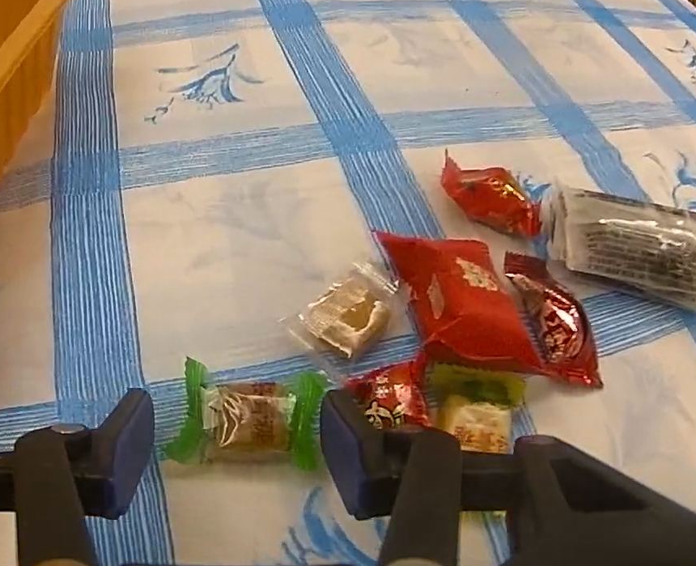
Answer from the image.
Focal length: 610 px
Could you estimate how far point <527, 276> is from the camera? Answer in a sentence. Point <527, 276> sits about 204 millimetres away.
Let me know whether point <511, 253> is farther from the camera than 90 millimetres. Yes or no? yes
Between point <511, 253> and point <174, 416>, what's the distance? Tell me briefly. Somewhere around 127 millimetres.
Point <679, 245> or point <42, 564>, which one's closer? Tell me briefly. Going with point <42, 564>.
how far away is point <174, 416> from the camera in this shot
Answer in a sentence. I'd estimate 172 millimetres.
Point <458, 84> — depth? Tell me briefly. 295 millimetres, roughly.
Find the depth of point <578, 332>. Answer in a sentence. That's 193 millimetres.
